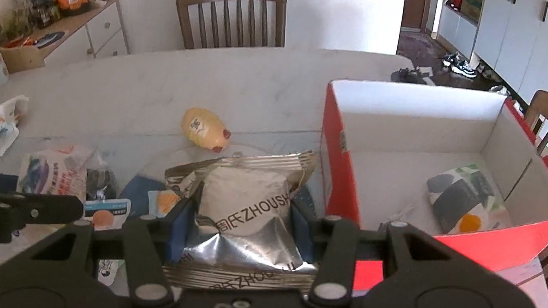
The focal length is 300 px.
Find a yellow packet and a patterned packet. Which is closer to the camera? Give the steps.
Yellow packet: at (206, 128), depth: about 39.6 cm
Patterned packet: at (465, 206), depth: about 25.7 cm
Comparison: 25.7 < 39.6
Closer to the camera: patterned packet
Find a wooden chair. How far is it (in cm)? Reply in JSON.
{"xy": [231, 16], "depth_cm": 124.1}
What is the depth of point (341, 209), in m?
0.251
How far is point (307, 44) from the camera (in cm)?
132.7
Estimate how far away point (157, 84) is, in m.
0.580
